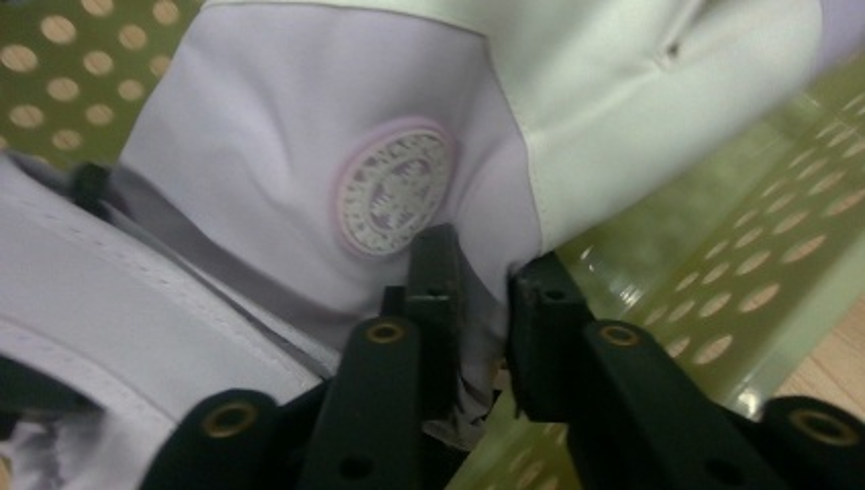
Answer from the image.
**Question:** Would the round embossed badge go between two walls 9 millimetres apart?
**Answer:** No.

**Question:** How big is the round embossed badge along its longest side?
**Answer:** It's about 30 millimetres long.

